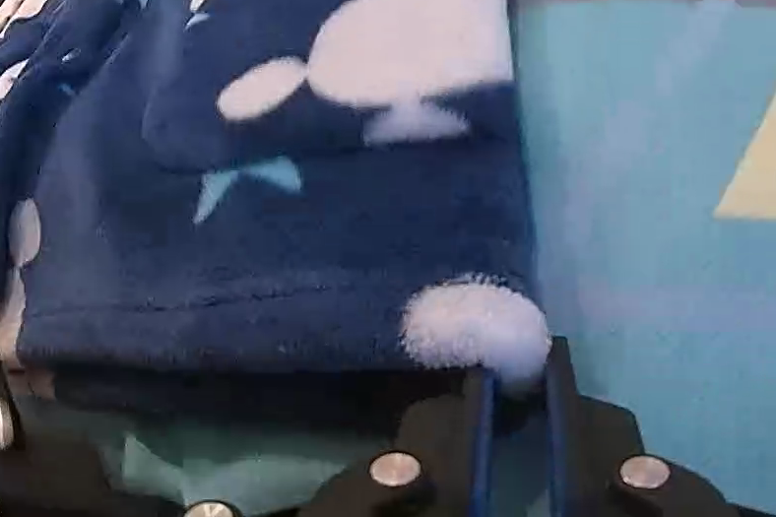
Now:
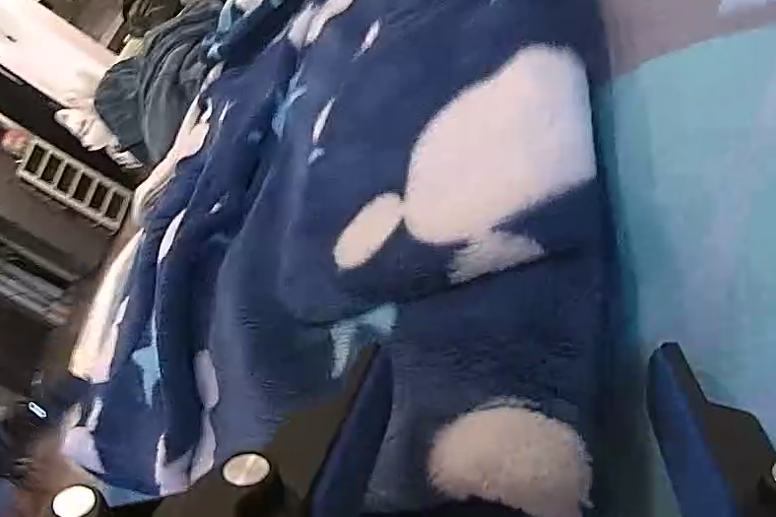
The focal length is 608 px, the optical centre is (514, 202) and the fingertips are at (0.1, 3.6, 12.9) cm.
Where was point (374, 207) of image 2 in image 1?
[270, 68]
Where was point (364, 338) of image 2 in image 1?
[248, 187]
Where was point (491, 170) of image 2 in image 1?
[414, 54]
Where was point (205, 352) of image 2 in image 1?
[29, 202]
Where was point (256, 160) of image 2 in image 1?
[115, 22]
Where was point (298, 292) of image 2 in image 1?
[170, 138]
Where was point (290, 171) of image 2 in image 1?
[157, 35]
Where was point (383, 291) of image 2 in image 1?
[279, 145]
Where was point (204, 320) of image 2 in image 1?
[34, 168]
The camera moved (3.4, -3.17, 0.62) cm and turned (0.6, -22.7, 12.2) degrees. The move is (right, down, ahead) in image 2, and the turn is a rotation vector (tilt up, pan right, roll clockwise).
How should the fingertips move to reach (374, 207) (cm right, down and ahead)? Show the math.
Match in image 1: (270, 68)
Lens distortion: too large to triangulate
Estimated depth ~ 18.7 cm
Right of the camera = (x - centre x) * depth / focal length = (374 - 514) * 18.7 / 608 = -4.3 cm
Down from the camera = (y - centre y) * depth / focal length = (207 - 202) * 18.7 / 608 = 0.2 cm
Offset = (right, down, depth) - fingertips = (-4.3, 0.2, 18.7) - (0.1, 3.6, 12.9) = (-4.4, -3.4, 5.8) cm
Would the fingertips close on that exact spot? no
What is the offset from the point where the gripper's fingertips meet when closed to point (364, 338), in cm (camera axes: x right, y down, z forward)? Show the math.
Match in image 1: (248, 187)
Lens distortion: too large to triangulate
Estimated depth ~ 16.5 cm
Right of the camera ~ -4.2 cm
Down from the camera ~ 3.9 cm
Offset = (right, down, depth) - fingertips = (-4.2, 3.9, 16.5) - (0.1, 3.6, 12.9) = (-4.3, 0.3, 3.6) cm
Would the fingertips close on that exact spot? no
